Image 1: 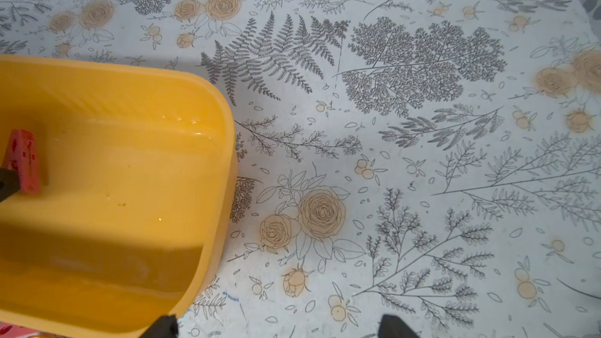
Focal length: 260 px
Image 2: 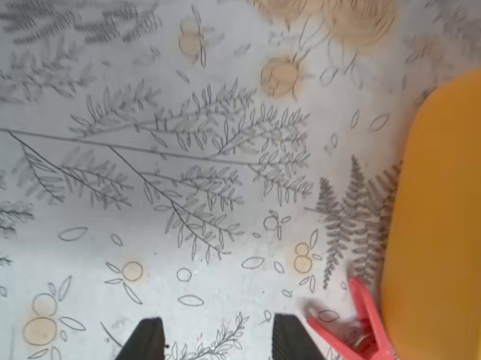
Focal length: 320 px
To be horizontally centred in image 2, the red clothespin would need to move left.
